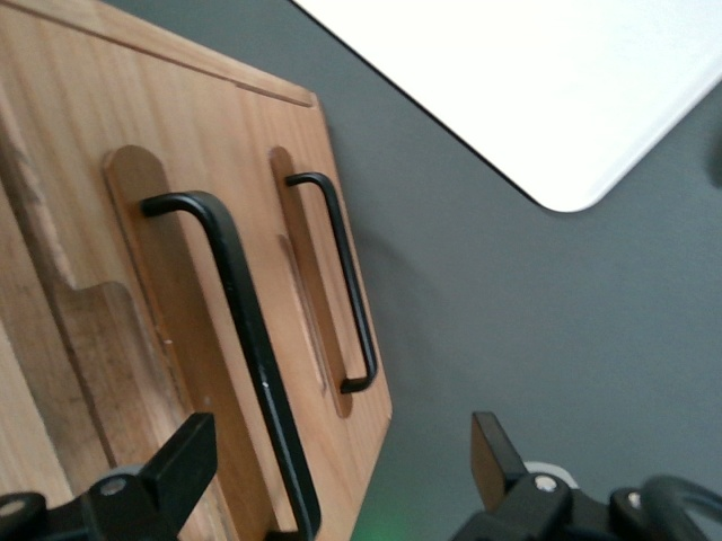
Question: What's the depth of point (678, 170) in this frame? Measure in cm. A rough figure will do. Don't use digits.
Answer: Thirty-five centimetres

Question: What is the direct line distance between point (539, 183) and point (537, 159)? Measure in cm. A rough figure will do. Don't use digits.
Answer: Two centimetres

Question: Estimate depth: point (654, 143). Measure in cm. A rough figure will do. Don't use digits.
Answer: Thirty-five centimetres

Question: Depth of point (144, 205) from the viewer? Measure in cm. A rough figure will do. Don't use digits.
Answer: Seventeen centimetres

Question: How far back from the lens is point (706, 400)? Measure in cm. A rough figure will do. Don't use digits.
Answer: Thirty-nine centimetres

